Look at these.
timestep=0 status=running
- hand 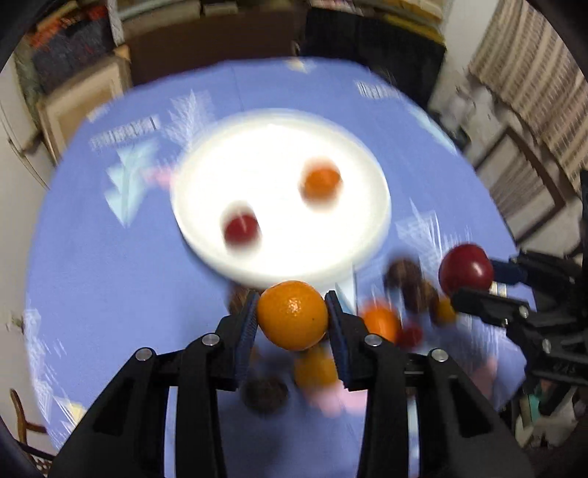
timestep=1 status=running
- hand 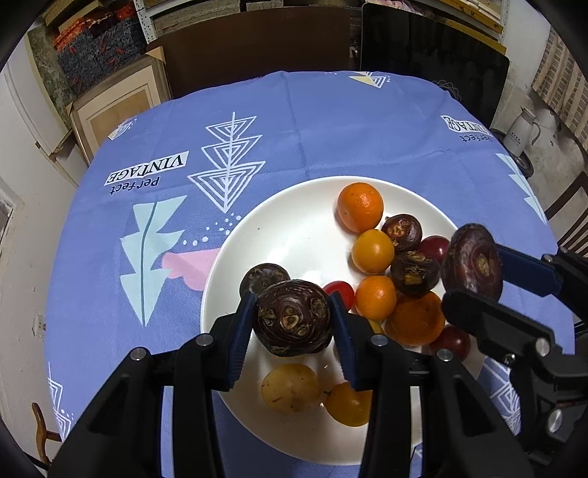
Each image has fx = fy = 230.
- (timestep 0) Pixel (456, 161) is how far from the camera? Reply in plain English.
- About 35.1cm from the camera.
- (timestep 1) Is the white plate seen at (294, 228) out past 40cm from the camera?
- No
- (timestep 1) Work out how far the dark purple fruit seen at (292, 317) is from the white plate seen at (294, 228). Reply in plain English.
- That's roughly 12.2cm.
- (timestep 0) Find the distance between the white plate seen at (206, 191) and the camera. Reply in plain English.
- Maybe 25.5cm.
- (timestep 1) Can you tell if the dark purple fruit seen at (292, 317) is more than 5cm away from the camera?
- Yes
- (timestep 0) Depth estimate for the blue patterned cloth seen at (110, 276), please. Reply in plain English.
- It's roughly 20.3cm from the lens.
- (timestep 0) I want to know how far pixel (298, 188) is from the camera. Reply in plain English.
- That's 27.4cm.
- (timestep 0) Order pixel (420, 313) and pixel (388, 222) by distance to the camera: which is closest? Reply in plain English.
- Pixel (420, 313) is in front.
